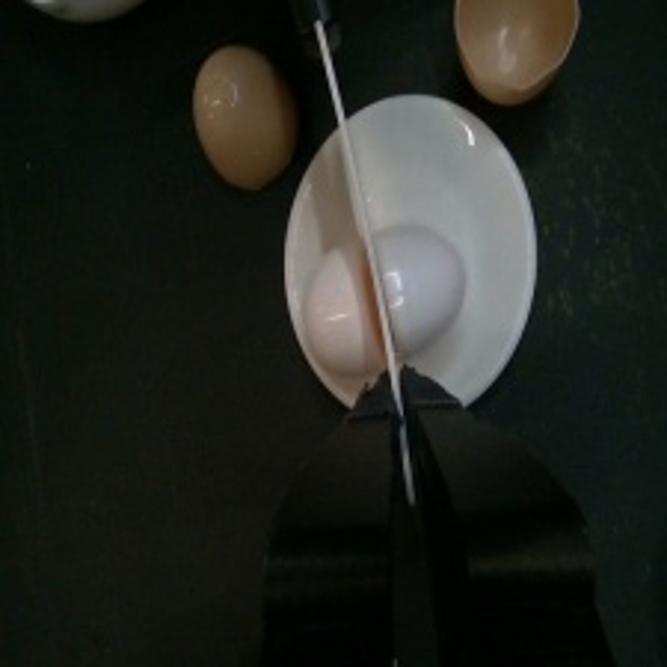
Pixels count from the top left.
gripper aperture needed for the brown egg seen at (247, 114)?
About 4.0 centimetres.
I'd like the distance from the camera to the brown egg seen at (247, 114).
About 18.7 centimetres.
